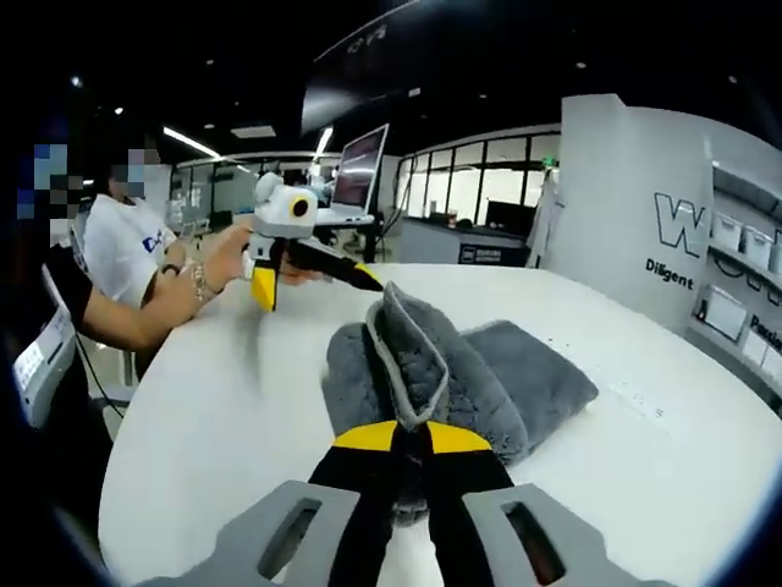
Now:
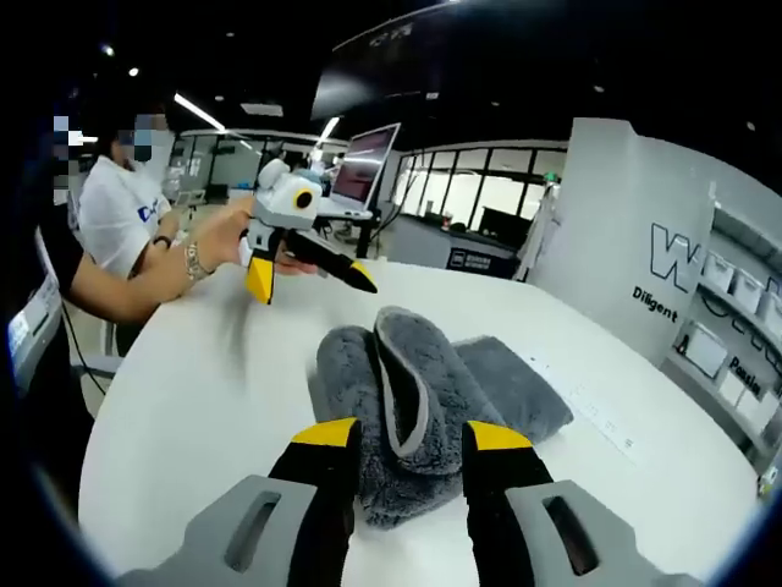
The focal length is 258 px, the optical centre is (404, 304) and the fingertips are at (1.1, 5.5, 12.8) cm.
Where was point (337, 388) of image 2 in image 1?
[346, 385]
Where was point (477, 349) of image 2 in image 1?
[490, 334]
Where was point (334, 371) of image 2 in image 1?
[342, 369]
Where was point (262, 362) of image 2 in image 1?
[275, 371]
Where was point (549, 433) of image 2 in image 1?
[575, 410]
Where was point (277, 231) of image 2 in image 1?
[278, 242]
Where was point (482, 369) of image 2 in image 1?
[496, 354]
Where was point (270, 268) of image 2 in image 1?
[273, 276]
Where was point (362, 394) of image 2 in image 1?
[368, 387]
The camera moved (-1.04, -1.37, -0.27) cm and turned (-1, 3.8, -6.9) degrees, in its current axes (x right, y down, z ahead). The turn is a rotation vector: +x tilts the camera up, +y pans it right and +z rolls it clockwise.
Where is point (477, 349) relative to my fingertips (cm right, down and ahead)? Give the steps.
Same point in image 1: (490, 334)
Lens distortion: small
Corrected for the turn = (490, 334) rotated by (1, -3.8, 6.9) degrees = (467, 338)
Disparity in y = 338 − 349 = -11 px
Pixels from centre = 338 − 304 = 34 px
Depth = (focal length × move down − pixels from centre × move ahead) / disparity = (258 × (-1.37) − 34 × (-0.27)) / (-11) = (-353.46 − (-9.18)) / (-11) = -344.28 / (-11) = 31.3 cm
Right of the camera ≈ 9.1 cm
Down from the camera ≈ 5.6 cm
Offset = (right, down, depth) − fingertips = (9.1, 5.6, 31.3) − (1.1, 5.5, 12.8) = (8.0, 0.1, 18.5) cm
Would closing now pinch that exact spot? no
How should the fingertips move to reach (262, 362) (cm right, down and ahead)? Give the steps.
Same point in image 1: (275, 371)
Lens distortion: too large to triangulate
Estimated depth ≈ 23.9 cm
Right of the camera ≈ -15.1 cm
Down from the camera ≈ 6.1 cm
Offset = (right, down, depth) − fingertips = (-15.1, 6.1, 23.9) − (1.1, 5.5, 12.8) = (-16.2, 0.6, 11.1) cm
Would closing now pinch that exact spot? no
